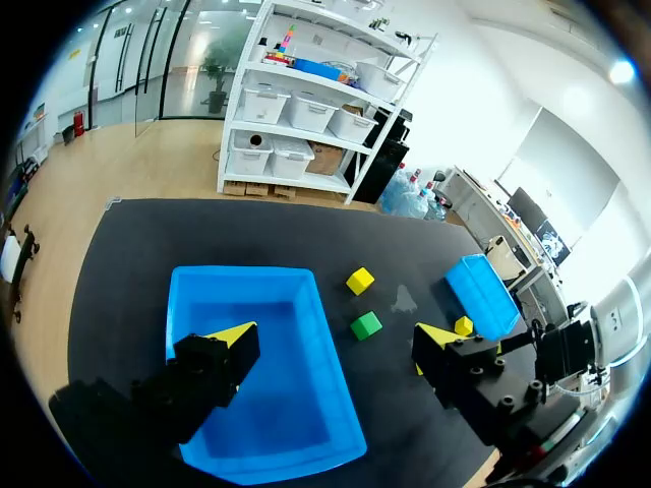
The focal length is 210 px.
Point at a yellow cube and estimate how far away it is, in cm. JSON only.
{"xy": [360, 280], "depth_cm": 34.8}
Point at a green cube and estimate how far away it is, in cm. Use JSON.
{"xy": [367, 324], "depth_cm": 29.4}
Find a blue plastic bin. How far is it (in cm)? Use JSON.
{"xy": [288, 426], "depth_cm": 18.4}
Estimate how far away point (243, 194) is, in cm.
147.4
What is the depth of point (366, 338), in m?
0.31
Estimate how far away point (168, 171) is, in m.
1.30
